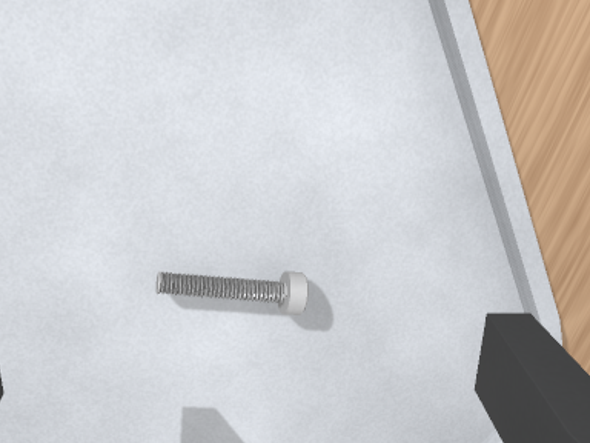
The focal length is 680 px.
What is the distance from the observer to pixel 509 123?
162 millimetres

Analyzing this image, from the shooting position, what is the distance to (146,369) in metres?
0.15

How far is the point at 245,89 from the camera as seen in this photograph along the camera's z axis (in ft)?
0.46

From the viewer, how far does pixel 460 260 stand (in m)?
0.17

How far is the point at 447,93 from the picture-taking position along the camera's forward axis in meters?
0.15

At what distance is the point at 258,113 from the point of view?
142 millimetres

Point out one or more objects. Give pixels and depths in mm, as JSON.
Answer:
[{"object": "bolt", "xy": [278, 291], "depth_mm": 147}, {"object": "tray", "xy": [76, 159], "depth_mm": 135}]

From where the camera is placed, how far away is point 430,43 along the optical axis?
14.8cm

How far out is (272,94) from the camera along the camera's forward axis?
0.14 meters
